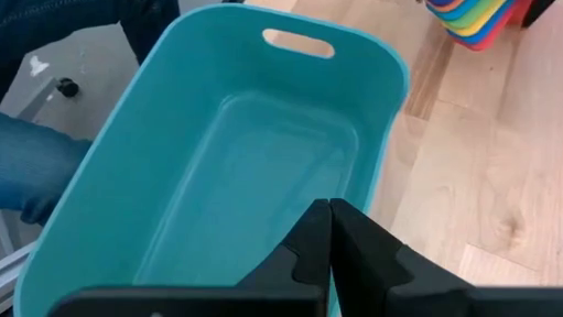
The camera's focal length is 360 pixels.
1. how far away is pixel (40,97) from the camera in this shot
It's 131.8 centimeters away.
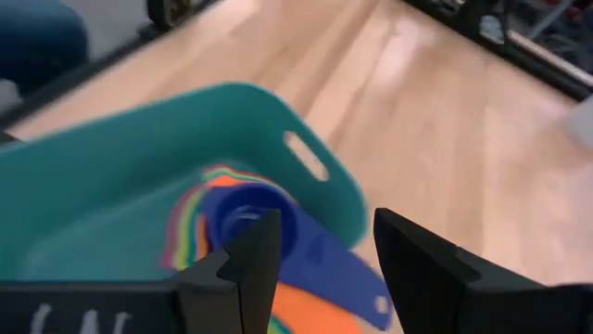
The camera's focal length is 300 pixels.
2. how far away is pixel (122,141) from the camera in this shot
It's 19.1 centimeters away.
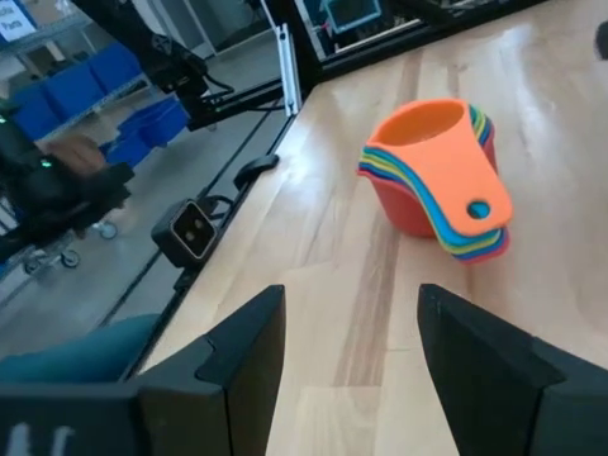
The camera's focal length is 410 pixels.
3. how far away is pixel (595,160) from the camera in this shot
It's 26.1 centimeters away.
